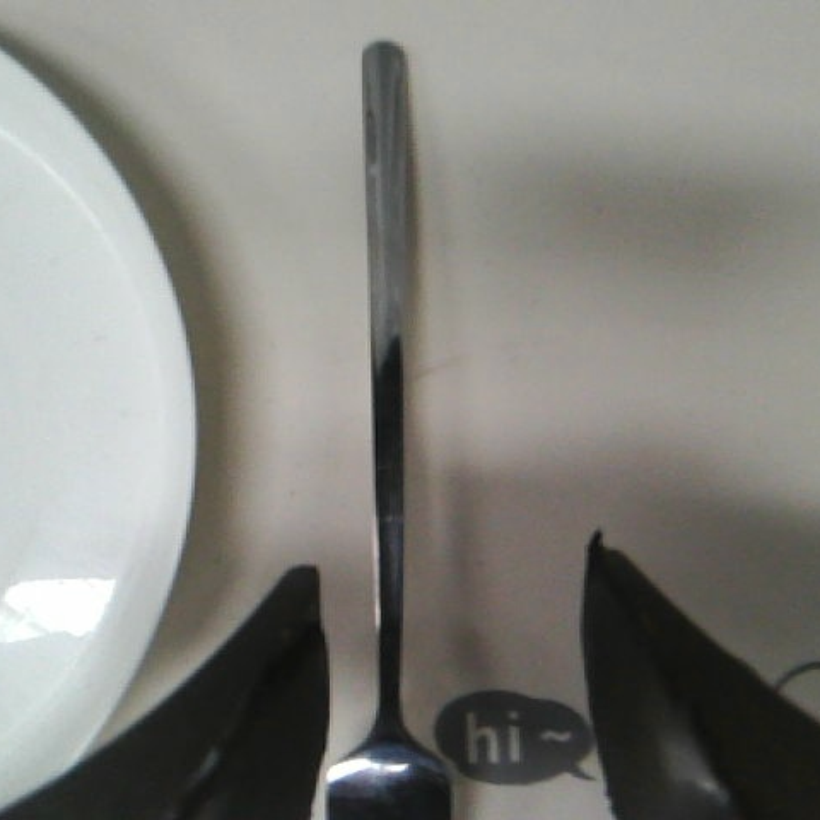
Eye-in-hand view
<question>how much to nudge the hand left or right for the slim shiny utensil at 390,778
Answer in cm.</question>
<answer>1.3 cm to the left.</answer>
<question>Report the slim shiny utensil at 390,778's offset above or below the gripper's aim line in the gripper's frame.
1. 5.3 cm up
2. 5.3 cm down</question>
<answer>2</answer>
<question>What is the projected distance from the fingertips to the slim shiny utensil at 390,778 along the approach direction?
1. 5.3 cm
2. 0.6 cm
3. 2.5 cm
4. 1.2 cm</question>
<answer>3</answer>
